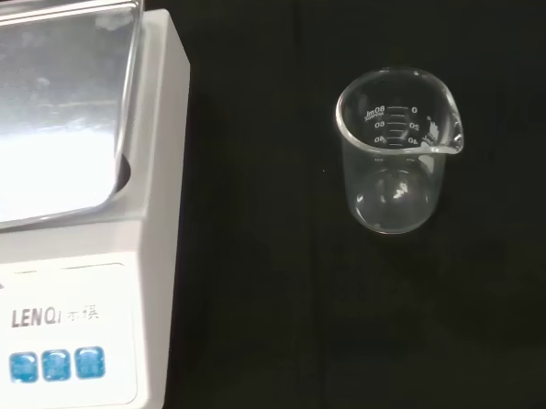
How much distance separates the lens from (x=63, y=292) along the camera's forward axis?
259 mm

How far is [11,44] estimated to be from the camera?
12.89 inches

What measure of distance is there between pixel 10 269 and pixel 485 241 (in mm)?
236

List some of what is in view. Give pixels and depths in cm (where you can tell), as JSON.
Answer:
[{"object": "scale", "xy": [69, 216], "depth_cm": 26.9}, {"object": "beaker", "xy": [399, 154]}]

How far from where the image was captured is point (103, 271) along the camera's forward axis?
0.258 meters

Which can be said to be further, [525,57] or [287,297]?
[525,57]

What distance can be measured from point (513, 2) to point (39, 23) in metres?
0.309

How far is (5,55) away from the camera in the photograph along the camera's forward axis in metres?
0.323

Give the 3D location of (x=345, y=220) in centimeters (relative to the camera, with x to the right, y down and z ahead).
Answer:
(4.1, 0.9, 31.3)

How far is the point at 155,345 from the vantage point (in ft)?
0.859

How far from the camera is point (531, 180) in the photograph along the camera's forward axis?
12.29 inches

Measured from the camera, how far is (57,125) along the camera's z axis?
287 mm

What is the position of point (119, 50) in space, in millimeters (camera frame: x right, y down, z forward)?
(-84, -84, 309)

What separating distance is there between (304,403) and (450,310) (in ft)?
0.278

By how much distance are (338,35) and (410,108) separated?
0.138 metres

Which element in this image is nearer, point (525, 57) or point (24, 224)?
point (24, 224)

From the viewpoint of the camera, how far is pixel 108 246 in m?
0.260

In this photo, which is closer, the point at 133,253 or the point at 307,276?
the point at 133,253
